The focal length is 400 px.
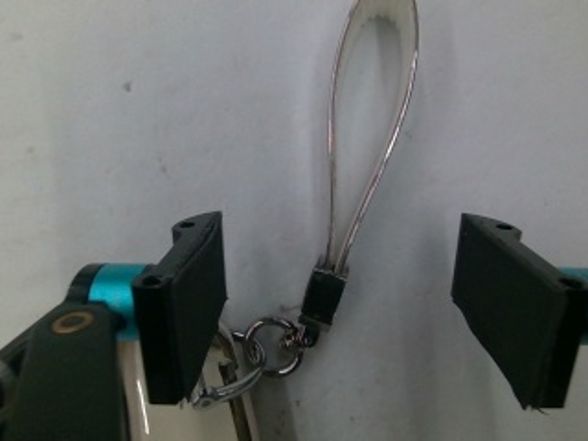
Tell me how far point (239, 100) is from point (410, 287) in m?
0.074

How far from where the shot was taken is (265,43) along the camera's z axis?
0.115 meters

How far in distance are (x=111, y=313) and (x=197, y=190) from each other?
5.4cm

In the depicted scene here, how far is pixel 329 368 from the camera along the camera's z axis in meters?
0.116

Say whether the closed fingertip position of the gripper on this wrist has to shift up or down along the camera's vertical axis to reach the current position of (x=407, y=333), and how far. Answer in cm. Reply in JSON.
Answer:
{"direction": "down", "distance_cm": 2.5}

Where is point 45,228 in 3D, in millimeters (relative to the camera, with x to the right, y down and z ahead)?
(-75, 2, 121)

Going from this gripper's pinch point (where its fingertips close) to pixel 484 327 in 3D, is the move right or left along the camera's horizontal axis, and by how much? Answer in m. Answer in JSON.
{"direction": "right", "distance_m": 0.028}

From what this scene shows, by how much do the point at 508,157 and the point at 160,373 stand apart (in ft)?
0.343

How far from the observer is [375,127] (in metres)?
0.114

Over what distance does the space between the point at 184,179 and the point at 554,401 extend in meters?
0.102

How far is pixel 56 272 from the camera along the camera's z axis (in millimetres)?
121

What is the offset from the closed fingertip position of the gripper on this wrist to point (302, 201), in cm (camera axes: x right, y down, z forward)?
(-0.9, -1.3, 0.3)

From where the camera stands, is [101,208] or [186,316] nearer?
[186,316]

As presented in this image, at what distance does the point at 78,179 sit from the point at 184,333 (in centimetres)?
7.4

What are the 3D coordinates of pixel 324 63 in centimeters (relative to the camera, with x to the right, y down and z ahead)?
(0.9, -4.5, 11.5)

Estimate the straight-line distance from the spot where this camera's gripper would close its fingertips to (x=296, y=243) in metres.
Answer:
0.011

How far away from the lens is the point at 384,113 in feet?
0.374

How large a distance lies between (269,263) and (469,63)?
8.1 cm

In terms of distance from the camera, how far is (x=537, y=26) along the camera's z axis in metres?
0.111

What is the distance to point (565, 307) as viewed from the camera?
0.062 m

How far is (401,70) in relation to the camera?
11.3cm

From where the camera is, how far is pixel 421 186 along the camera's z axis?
11.4cm

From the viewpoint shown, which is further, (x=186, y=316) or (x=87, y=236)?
(x=87, y=236)

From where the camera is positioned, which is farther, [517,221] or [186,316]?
[517,221]

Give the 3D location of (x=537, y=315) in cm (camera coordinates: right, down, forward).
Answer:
(4.2, 1.6, 6.7)
